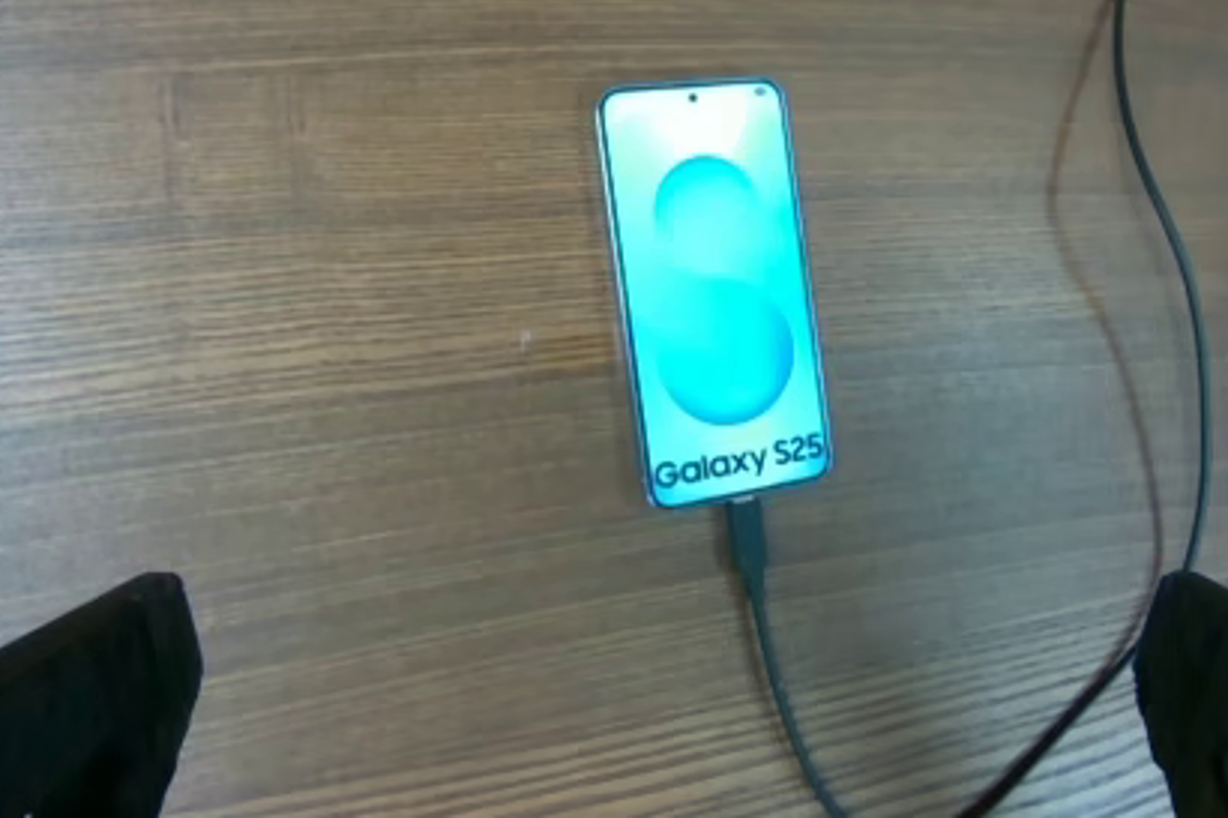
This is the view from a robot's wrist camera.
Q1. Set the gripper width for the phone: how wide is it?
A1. approximately 6.9 cm

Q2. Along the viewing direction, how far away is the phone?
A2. approximately 34.2 cm

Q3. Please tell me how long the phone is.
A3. approximately 14.4 cm

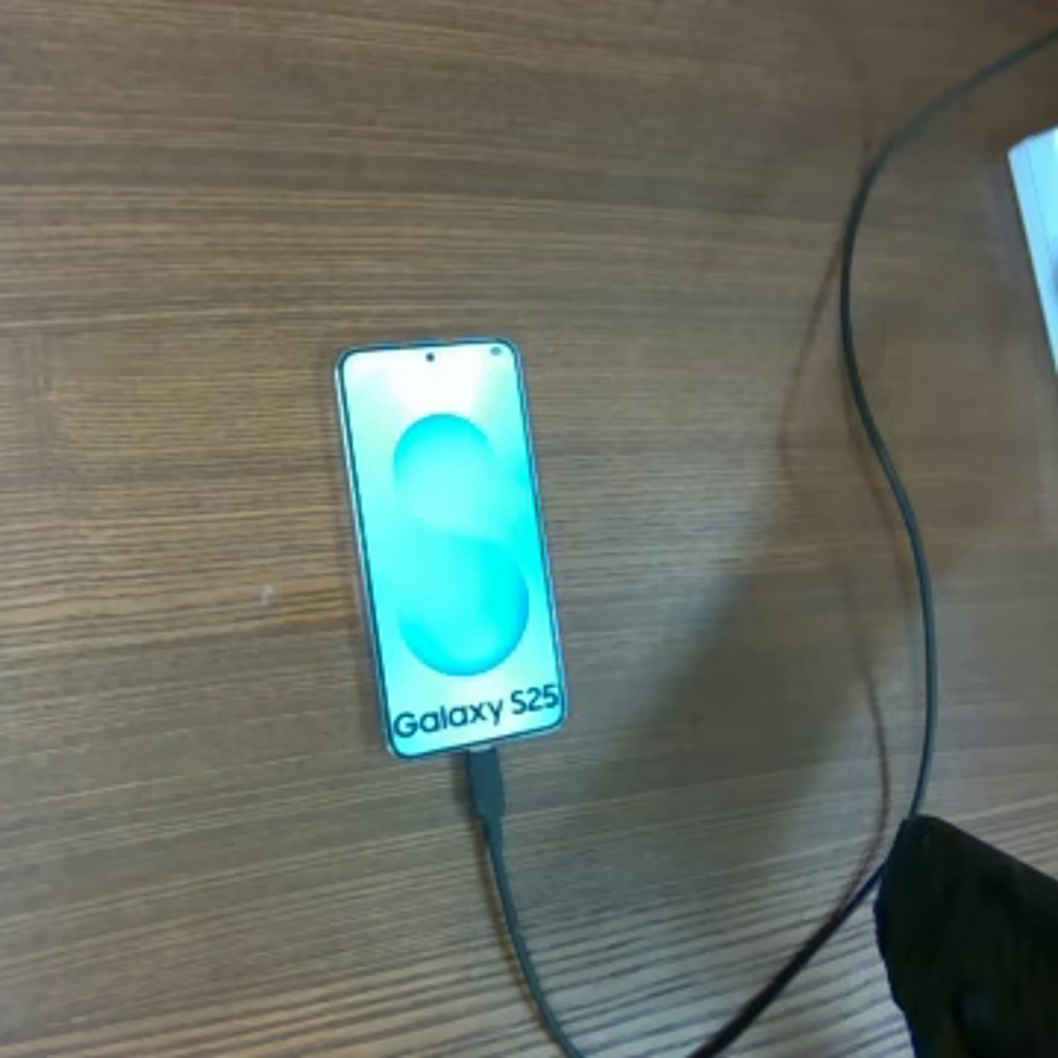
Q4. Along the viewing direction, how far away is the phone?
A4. approximately 34.4 cm

